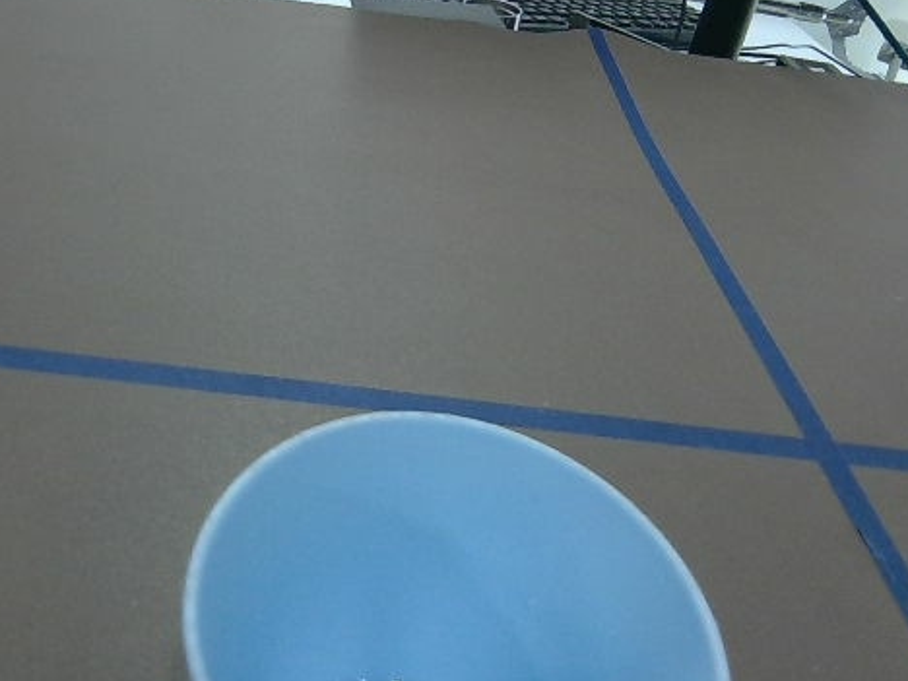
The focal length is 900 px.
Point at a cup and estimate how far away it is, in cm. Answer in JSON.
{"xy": [404, 571], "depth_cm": 17.2}
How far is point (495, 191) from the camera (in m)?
0.417
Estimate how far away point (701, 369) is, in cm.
32.0
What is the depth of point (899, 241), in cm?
42.6
